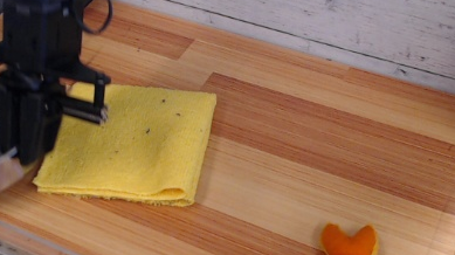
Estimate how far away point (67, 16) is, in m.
0.417
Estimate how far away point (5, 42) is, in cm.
41.0
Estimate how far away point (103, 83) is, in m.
0.404
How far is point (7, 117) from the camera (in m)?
0.427
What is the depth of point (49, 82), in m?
0.423
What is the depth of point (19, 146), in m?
0.447
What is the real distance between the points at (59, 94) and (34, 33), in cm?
4.1
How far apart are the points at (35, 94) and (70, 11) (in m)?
0.053
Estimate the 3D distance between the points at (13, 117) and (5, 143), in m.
0.018
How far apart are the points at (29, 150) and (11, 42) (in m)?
0.066
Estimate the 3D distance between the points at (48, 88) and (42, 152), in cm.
4.1
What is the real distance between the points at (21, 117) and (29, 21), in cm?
6.8
